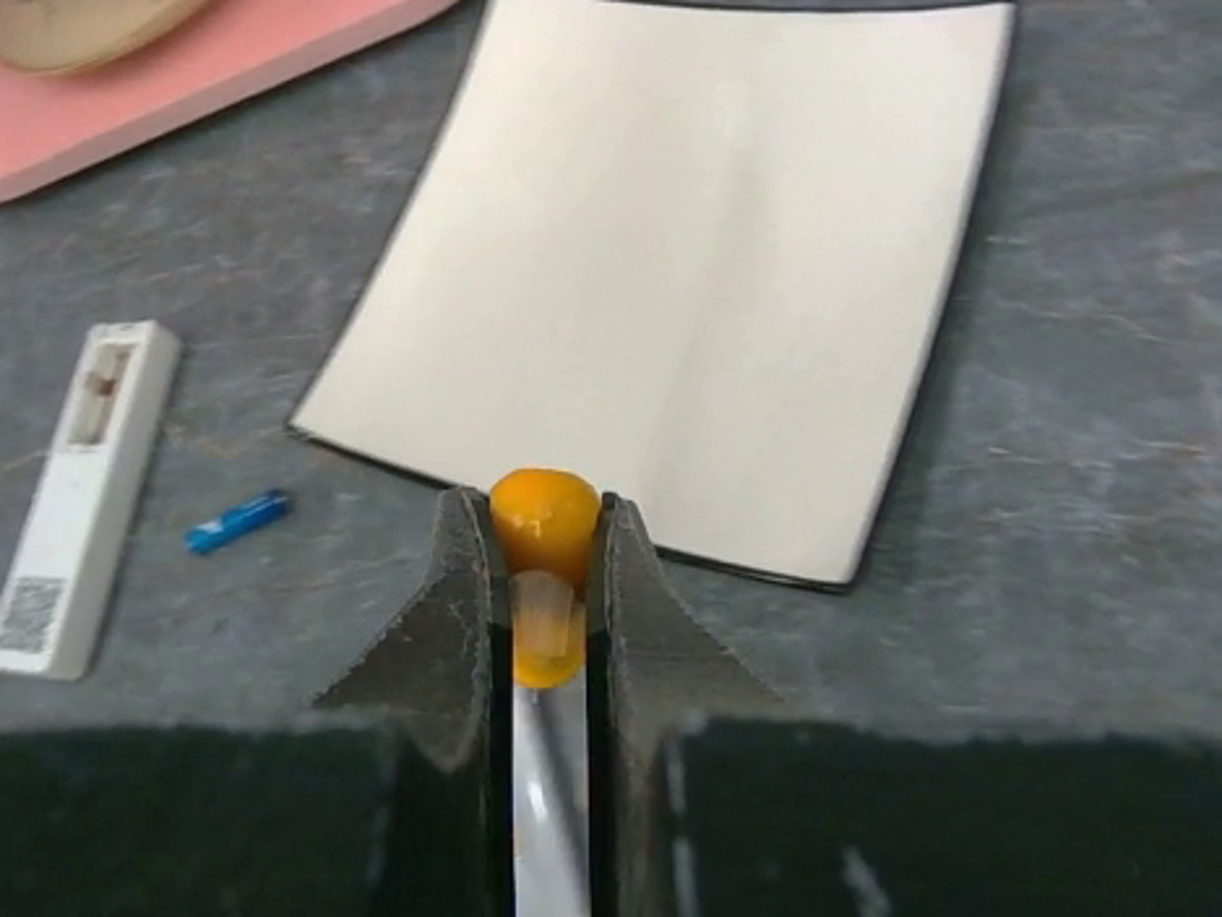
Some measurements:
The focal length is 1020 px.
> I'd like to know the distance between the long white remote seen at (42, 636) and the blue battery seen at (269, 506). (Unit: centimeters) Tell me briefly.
Close to 9.9 cm.
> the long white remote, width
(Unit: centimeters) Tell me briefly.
Around 4.0 cm across.
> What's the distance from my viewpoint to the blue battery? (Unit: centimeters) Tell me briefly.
It's roughly 38.4 cm from the lens.
